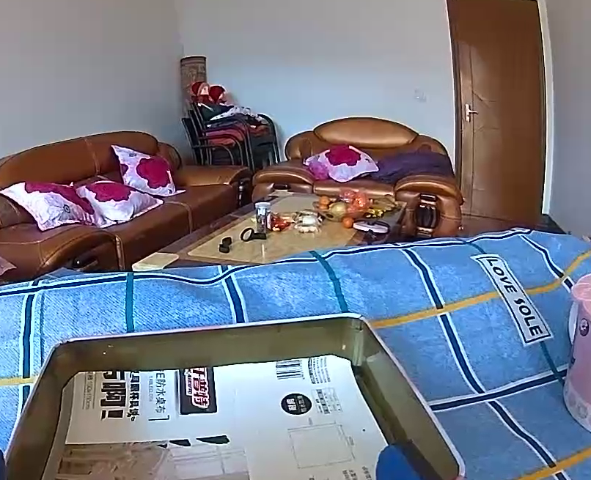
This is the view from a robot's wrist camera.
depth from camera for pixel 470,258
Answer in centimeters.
38.3 cm
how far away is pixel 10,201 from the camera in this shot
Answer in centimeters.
199.8 cm
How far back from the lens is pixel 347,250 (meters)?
0.384 m
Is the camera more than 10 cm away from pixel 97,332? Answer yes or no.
yes
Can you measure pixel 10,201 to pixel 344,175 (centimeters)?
228.0 cm
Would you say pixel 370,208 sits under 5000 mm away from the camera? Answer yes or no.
yes
